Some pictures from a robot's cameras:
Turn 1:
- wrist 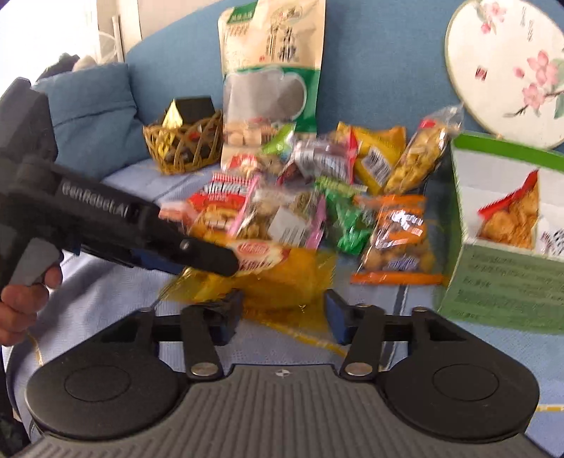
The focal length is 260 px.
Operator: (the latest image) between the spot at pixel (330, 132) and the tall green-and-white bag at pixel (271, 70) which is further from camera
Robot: the spot at pixel (330, 132)
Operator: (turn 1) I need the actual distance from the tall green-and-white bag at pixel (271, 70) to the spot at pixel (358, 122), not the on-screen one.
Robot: 12.7cm
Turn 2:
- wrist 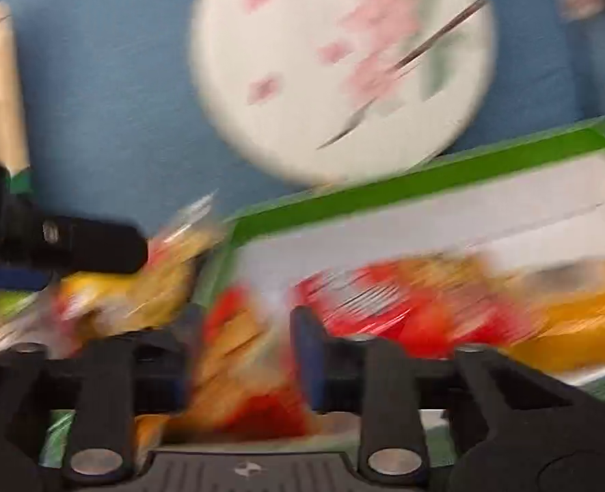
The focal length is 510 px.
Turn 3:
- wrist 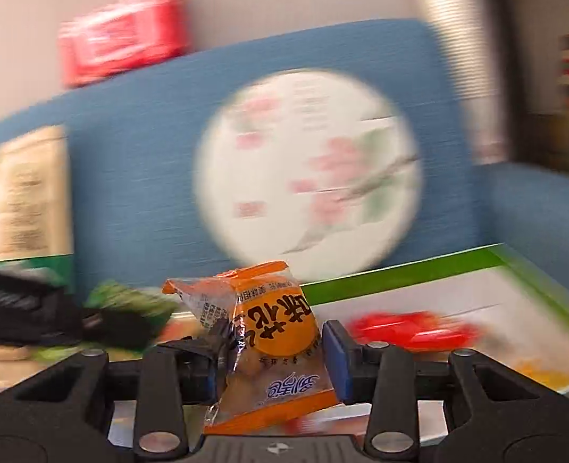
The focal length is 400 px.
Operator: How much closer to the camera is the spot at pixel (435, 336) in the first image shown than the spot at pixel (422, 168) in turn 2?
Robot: 23.4cm
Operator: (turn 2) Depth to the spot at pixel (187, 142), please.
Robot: 35.1cm
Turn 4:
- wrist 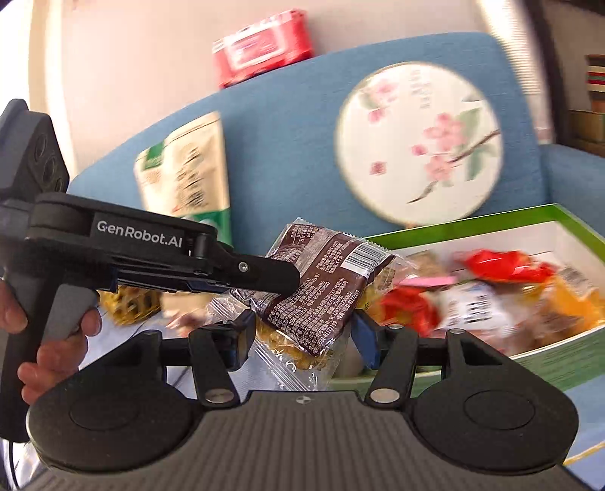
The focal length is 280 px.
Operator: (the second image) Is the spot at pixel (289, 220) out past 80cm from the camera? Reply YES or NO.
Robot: NO
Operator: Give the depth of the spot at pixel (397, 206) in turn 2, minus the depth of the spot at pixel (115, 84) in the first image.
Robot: -13.9cm
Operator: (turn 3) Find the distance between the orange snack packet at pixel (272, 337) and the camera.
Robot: 12.9cm
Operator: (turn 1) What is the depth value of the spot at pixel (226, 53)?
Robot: 30.5cm
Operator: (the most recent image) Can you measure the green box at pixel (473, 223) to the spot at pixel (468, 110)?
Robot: 12.6cm
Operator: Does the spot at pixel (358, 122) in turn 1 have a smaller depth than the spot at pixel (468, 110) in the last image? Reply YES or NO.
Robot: NO
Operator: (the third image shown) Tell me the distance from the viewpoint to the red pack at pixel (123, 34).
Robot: 39.1cm
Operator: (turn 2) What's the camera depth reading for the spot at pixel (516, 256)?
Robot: 30.9cm
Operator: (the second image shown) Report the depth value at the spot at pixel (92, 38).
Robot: 34.3cm
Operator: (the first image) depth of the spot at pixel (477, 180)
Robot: 24.3cm
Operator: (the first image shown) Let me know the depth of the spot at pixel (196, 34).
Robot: 37.4cm
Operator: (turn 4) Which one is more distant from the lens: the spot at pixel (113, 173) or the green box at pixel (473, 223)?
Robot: the spot at pixel (113, 173)
